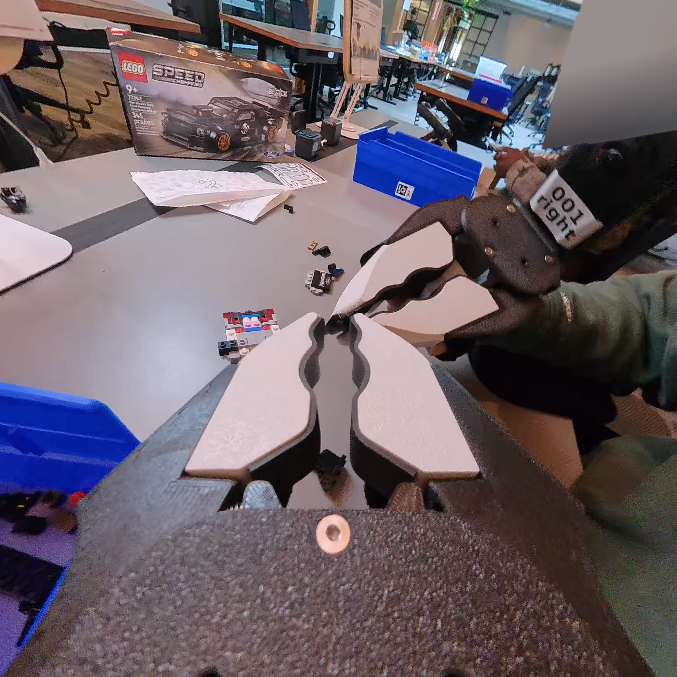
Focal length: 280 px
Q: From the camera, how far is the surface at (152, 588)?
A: approx. 4.2 centimeters
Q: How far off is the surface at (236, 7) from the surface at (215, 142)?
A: approx. 631.7 centimeters
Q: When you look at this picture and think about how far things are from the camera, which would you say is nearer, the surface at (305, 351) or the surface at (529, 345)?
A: the surface at (305, 351)
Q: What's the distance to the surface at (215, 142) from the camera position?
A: approx. 52.1 centimeters
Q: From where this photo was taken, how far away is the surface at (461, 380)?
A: approx. 31.1 centimeters
